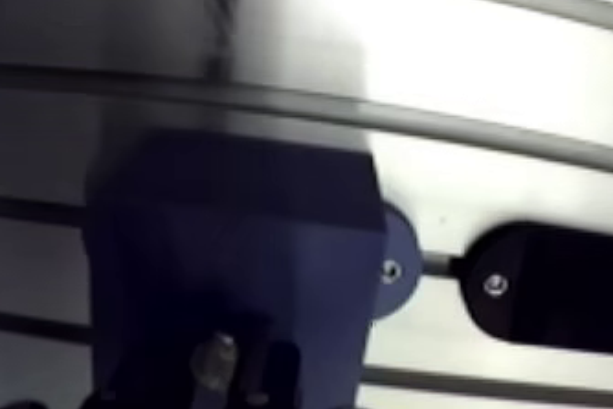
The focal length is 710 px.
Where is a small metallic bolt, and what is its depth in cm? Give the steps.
Location: (215, 356)
Edge pixels: (206, 387), (222, 332)
Apparent size = sqrt((222 - 206)^2 + (387 - 332)^2) = 57 px
Physical size: about 1.4 cm
Distance from the camera = focal length * physical size / apparent size = 710 * 1.4 / 57 = 17.4 cm
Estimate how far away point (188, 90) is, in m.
0.228
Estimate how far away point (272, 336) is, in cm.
18.1
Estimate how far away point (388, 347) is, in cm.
26.7
